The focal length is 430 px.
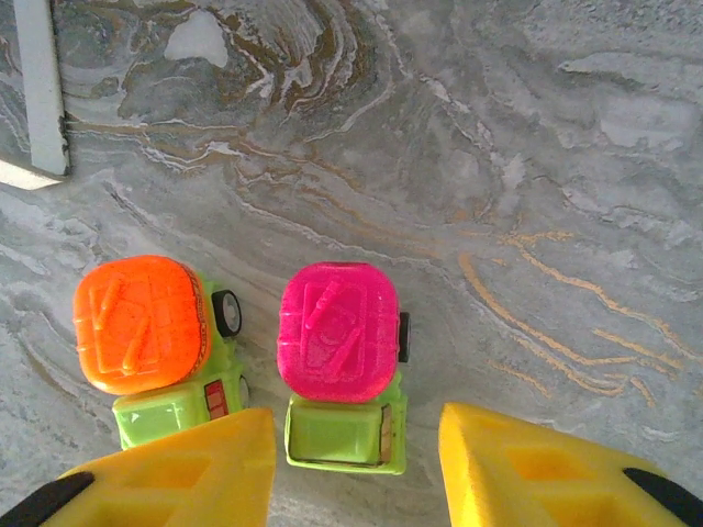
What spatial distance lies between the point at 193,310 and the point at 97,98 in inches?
3.51

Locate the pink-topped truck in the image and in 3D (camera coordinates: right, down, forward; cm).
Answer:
(335,336), at (-0.3, 1.4, 8.6)

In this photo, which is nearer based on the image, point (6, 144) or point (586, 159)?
point (586, 159)

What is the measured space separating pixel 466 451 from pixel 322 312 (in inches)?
1.44

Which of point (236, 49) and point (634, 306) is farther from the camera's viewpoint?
point (236, 49)

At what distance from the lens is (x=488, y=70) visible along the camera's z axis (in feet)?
0.399

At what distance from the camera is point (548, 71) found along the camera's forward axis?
0.119 m

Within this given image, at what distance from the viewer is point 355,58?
127 millimetres

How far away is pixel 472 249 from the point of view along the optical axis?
0.384 feet

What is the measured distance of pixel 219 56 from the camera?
0.133 m

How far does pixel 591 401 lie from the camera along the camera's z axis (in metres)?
0.109

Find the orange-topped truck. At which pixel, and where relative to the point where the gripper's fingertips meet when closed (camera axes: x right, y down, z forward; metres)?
(142, 324), offset (-0.045, -0.023, -0.005)

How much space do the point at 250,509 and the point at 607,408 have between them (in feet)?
0.295

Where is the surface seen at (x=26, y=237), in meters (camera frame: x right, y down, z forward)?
(-0.104, -0.008, 0.135)

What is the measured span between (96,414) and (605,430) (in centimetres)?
14.2

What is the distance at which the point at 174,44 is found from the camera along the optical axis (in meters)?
0.135

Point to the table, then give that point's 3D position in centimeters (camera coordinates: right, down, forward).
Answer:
(549, 165), at (5.4, -2.7, 11.7)

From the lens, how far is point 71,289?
0.131m

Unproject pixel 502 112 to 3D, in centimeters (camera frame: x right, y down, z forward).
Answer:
(4.2, -4.3, 12.0)
